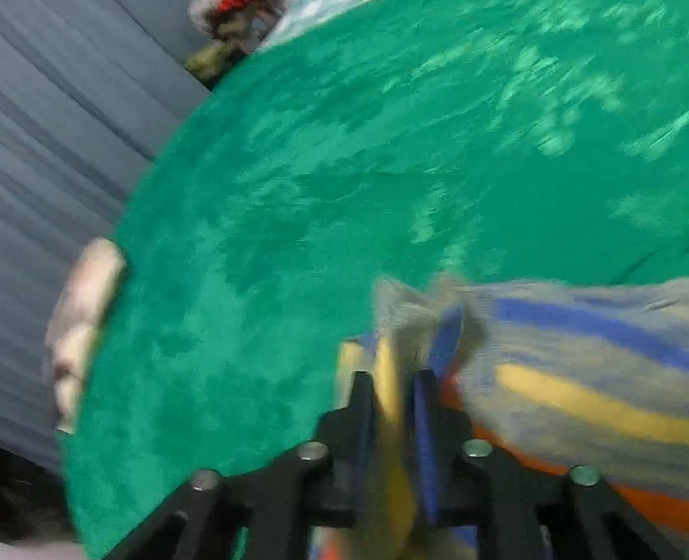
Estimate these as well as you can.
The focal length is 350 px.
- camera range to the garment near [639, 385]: 9 cm
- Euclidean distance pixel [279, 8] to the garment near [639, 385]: 241 cm
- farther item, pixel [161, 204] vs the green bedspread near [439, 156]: pixel [161, 204]
